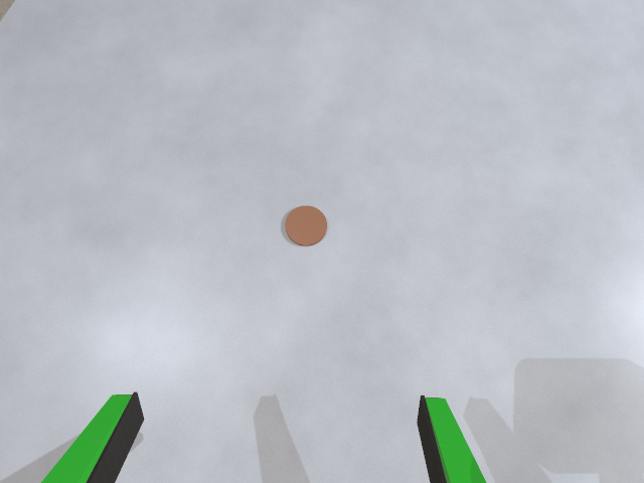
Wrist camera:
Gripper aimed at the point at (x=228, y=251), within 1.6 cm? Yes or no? No.
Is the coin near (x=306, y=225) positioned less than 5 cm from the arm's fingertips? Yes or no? No.
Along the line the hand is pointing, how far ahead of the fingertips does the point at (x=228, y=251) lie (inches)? Looks like 4.2 in.
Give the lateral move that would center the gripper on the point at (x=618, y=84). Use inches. Just about 7.6 in to the right.
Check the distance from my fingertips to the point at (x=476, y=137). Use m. roughly 0.193 m
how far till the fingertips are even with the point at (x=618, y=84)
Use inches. Something like 7.3 in.
